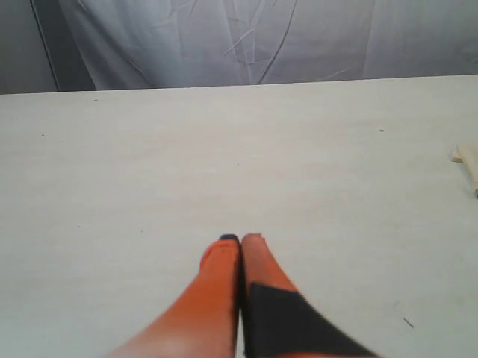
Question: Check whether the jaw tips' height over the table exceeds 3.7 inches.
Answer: Yes

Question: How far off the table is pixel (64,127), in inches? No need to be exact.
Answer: Approx. 0 inches

